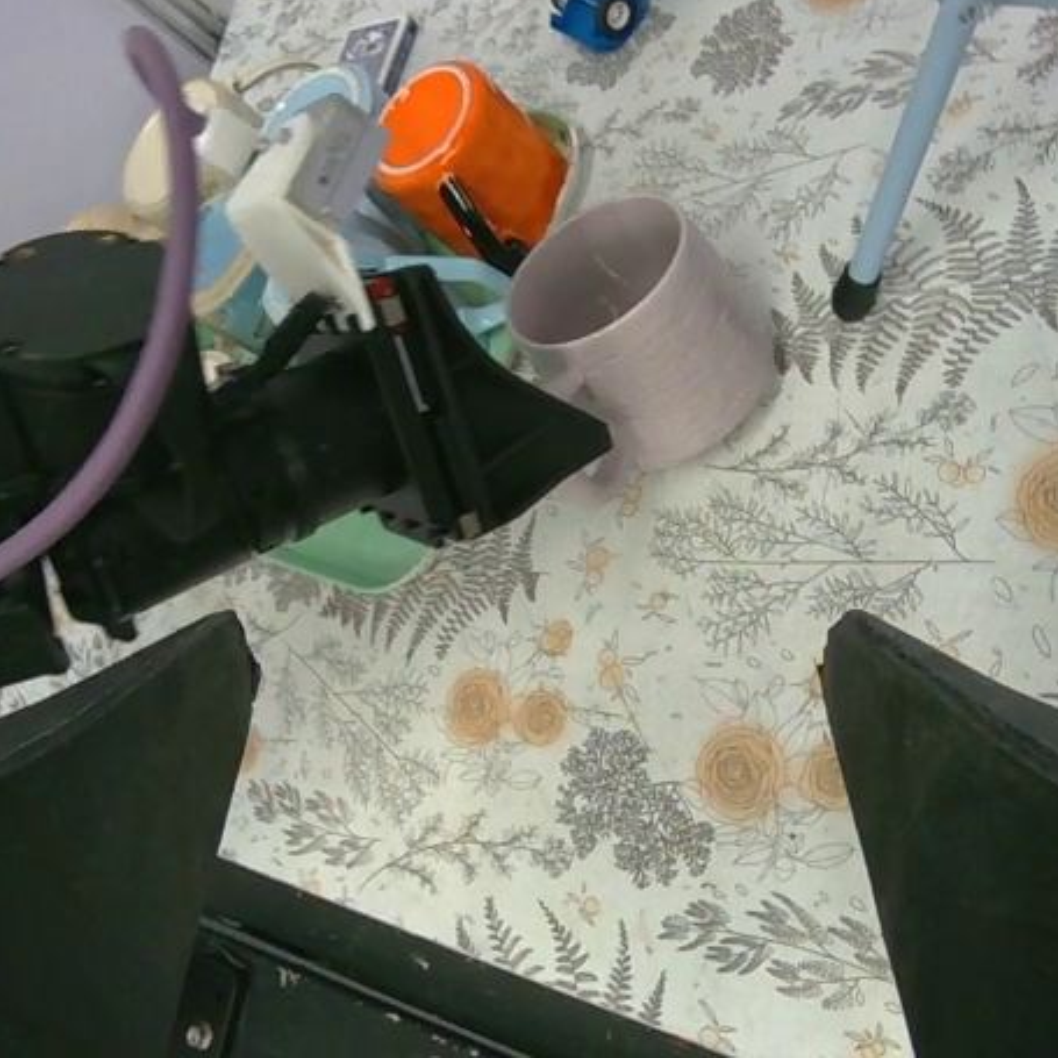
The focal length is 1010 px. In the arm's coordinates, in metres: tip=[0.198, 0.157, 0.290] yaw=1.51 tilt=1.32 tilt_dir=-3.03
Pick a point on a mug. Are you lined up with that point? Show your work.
Mug: at (635, 326)
Spot straight below the gripper: (981, 803)
Offset right in the image ≈ -0.082 m
Offset up in the image ≈ 0.183 m
Image right, in the arm's axes = (cos(yaw), sin(yaw)) = (cos(1.51), sin(1.51)) = (0.061, 0.998)
Image up, in the arm's axes = (-sin(yaw), cos(yaw)) = (-0.998, 0.061)
Move = offset right * image right + offset up * image up = -0.082 * (0.061, 0.998) + 0.183 * (-0.998, 0.061) = (-0.188, -0.071) m
New position = tip + move = (0.198, 0.157) + (-0.188, -0.071) = (0.010, 0.086) m
Distance to move = sqrt((-0.188)^2 + (-0.071)^2) = 0.201 m
Lined up (within 0.02 m)? 0.201 >= 0.02, so no
